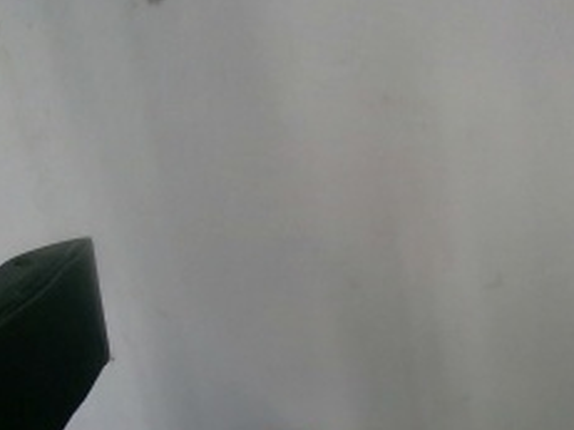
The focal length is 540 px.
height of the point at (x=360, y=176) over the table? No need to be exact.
~0 cm.
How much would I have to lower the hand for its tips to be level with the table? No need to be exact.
~10 cm.
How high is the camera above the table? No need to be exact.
~20 cm.
